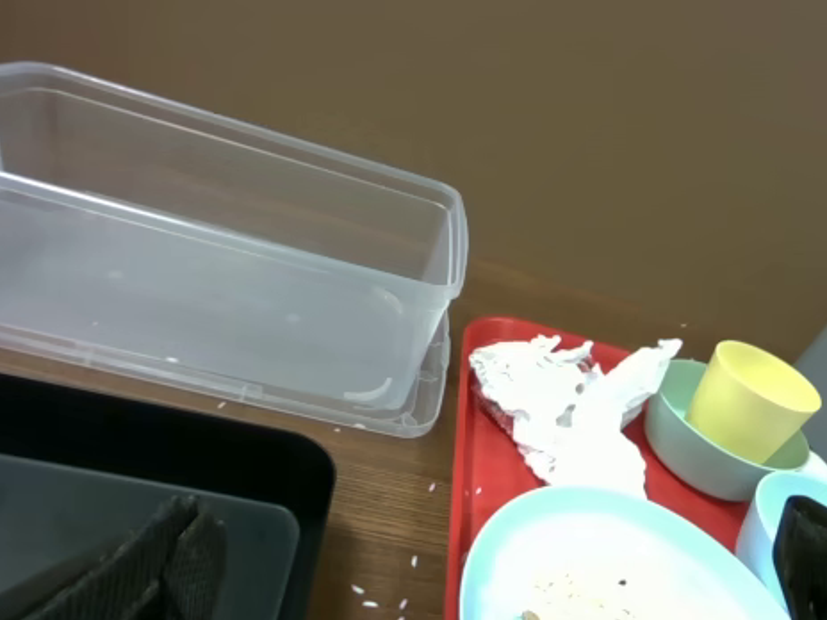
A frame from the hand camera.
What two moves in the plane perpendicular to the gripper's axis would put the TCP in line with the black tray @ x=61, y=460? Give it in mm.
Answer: 203 mm to the left / 102 mm down
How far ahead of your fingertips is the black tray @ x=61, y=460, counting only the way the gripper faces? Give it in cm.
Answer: 13.9 cm
